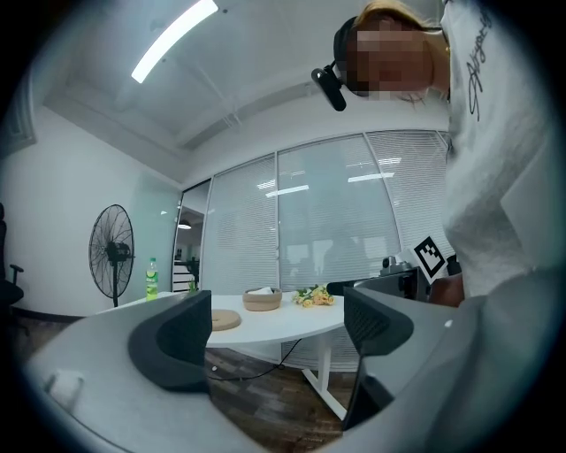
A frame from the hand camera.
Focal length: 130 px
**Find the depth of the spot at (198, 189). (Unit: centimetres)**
Approx. 207.5 centimetres

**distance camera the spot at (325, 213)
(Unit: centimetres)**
Approx. 118.5 centimetres

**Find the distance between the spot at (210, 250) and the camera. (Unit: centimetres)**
Approx. 158.4 centimetres

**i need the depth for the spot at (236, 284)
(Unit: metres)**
Approx. 1.339 metres

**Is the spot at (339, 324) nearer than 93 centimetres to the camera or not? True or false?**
True

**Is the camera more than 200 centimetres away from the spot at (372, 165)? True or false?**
False

